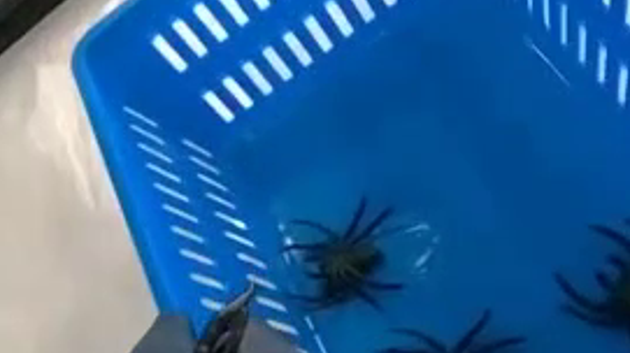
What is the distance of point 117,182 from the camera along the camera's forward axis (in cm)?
17.2

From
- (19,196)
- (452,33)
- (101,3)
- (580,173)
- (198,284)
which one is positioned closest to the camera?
(198,284)

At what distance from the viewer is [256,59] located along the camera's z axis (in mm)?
220

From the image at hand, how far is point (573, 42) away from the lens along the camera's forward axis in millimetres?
195

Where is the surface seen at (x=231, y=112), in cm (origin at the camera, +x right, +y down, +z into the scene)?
(-2.6, -1.9, 22.8)

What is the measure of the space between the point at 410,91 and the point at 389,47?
0.055 feet

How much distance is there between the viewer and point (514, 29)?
21.1cm

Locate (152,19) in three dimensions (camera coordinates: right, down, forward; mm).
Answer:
(-43, -42, 200)

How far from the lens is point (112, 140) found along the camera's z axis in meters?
0.181

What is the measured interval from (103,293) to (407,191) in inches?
4.01

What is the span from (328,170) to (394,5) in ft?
0.164

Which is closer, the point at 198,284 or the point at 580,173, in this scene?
the point at 198,284

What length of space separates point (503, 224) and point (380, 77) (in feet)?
0.188

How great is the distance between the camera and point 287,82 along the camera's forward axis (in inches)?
9.00

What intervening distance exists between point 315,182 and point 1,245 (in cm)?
12.7

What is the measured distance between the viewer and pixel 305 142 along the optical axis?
0.737 ft

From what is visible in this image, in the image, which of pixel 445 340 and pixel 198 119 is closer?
pixel 445 340

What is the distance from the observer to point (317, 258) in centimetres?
20.5

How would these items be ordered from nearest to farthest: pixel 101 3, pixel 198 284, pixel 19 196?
pixel 198 284 → pixel 19 196 → pixel 101 3

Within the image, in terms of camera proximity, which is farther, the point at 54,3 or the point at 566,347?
the point at 54,3

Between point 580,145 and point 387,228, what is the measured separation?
0.158ft

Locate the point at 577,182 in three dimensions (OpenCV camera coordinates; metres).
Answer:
(0.059, 0.002, 0.189)

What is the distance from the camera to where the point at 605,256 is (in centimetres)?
18.0
